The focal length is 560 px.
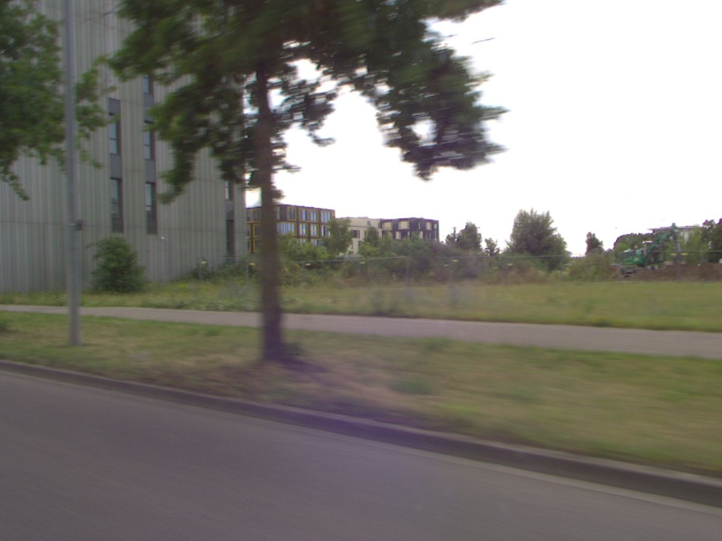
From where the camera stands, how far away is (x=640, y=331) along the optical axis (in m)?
10.6

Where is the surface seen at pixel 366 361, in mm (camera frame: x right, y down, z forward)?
(101, 1352, 8721)

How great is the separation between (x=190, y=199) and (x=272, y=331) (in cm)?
3576

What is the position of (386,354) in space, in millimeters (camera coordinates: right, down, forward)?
(450, 1343, 9338)

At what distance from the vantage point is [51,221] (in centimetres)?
3462

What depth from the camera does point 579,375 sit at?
727cm

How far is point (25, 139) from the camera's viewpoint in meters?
12.3

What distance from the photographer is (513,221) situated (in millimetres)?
75533

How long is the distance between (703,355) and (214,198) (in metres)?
39.3

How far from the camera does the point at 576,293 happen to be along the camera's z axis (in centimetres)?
2513

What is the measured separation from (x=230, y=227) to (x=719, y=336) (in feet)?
129

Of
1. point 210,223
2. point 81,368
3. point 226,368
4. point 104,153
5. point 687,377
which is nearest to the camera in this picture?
point 687,377

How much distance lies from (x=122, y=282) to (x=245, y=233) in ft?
46.5

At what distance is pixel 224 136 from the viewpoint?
36.1ft

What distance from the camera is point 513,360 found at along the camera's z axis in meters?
8.62

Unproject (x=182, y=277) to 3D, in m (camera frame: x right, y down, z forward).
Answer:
(-12.10, 0.44, 40.22)

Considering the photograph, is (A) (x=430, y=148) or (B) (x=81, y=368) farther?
(B) (x=81, y=368)

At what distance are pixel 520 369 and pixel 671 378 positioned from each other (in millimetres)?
2009

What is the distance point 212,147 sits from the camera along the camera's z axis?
10926mm

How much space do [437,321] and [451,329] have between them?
1.49 m

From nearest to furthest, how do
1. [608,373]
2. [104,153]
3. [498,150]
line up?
1. [498,150]
2. [608,373]
3. [104,153]

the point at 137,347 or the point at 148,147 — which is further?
the point at 148,147

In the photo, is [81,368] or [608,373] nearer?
[608,373]
